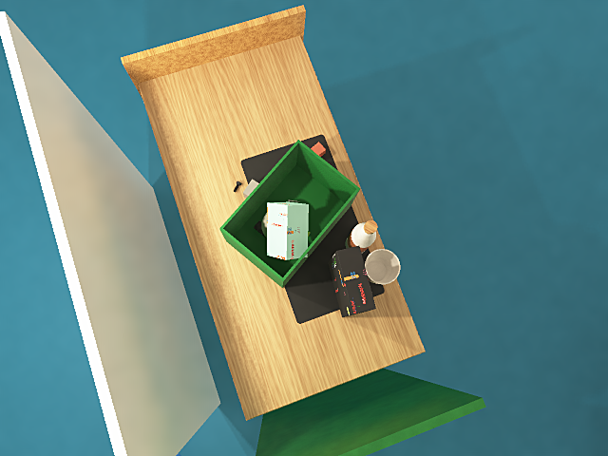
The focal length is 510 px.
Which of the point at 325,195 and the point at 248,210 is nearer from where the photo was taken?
the point at 248,210

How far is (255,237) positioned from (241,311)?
20.0cm

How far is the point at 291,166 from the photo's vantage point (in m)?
1.403

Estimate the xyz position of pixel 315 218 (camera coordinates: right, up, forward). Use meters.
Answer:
(0.033, 0.028, 1.415)

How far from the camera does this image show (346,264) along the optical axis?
3.897ft

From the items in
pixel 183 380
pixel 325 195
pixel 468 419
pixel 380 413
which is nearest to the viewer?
pixel 380 413

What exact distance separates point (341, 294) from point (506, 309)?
1370 millimetres

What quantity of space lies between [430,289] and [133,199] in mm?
1359

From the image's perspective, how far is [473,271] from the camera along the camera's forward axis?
2.369m

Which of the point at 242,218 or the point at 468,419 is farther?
the point at 468,419

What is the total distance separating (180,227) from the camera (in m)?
2.342

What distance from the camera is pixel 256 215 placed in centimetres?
140.8

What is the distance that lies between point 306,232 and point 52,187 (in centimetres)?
55.7

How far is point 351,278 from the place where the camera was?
1181 mm

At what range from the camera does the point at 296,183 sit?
1.433 meters

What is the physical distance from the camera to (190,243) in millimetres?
1385

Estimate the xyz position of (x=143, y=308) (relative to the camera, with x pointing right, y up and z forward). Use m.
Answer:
(-0.443, -0.222, 1.408)

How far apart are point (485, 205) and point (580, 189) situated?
0.487 m

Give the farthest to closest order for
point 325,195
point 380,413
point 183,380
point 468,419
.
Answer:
point 468,419 > point 183,380 > point 325,195 > point 380,413

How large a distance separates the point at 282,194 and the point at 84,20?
1786 millimetres

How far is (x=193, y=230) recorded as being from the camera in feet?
4.571

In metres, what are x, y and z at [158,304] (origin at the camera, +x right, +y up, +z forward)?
(-0.461, -0.242, 1.610)

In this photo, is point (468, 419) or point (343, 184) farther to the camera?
point (468, 419)
